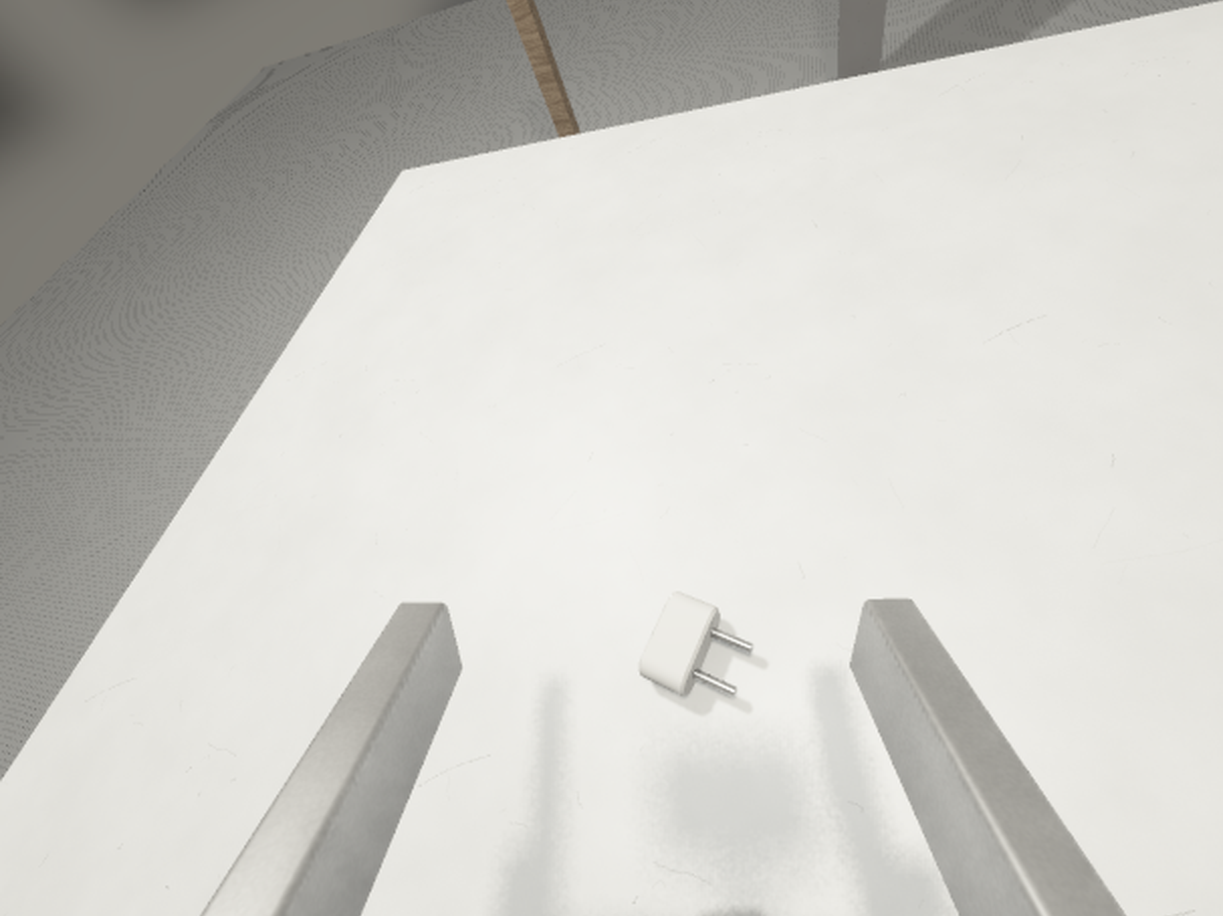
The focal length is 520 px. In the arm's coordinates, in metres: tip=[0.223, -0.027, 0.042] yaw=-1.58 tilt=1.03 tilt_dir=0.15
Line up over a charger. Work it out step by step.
Charger: pixel (685, 646)
Where the gripper would land if lowered vertically: (718, 696)
Gap right in the image ≈ -0.010 m
Gap up in the image ≈ 0.017 m
Image right, in the arm's axes = (cos(yaw), sin(yaw)) = (cos(-1.58), sin(-1.58)) = (-0.009, -1.000)
Image up, in the arm's axes = (-sin(yaw), cos(yaw)) = (1.000, -0.009)
Move = gap right * image right + gap up * image up = -0.010 * (-0.009, -1.000) + 0.017 * (1.000, -0.009) = (0.017, 0.010) m
Target = tip + move = (0.223, -0.027) + (0.017, 0.010) = (0.240, -0.017) m
Distance to move = sqrt(0.017^2 + 0.010^2) = 0.01972 m
Lined up to begin with (within 0.02 m)? 0.01972 < 0.02, so yes
